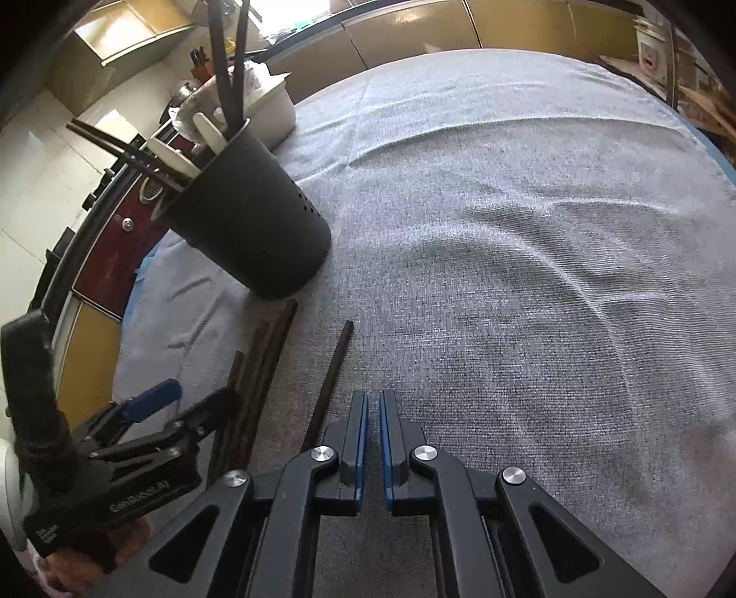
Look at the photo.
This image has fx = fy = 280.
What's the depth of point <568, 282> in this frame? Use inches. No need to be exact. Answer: 4
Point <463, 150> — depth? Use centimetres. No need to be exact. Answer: 18
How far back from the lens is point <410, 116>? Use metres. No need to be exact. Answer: 0.23
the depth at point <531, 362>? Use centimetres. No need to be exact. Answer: 11
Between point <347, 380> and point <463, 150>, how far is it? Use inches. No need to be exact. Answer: 7
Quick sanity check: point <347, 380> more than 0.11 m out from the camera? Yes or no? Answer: yes
